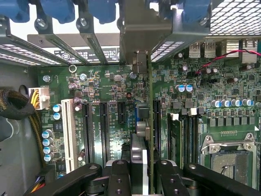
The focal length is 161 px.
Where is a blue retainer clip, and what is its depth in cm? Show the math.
Pixel: (57, 10)
Opposite edges: (44, 11), (74, 11)
Span in the image = 74 − 44 = 30 px
Actual span ≈ 1.2 cm
Depth = focal length × actual span / span in the image = 161 × 1.2 / 30 = 6.4 cm
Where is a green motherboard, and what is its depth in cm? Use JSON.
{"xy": [110, 85], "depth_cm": 19.1}
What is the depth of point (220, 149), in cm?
20.4
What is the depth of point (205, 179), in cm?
8.5
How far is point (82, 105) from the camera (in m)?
0.18
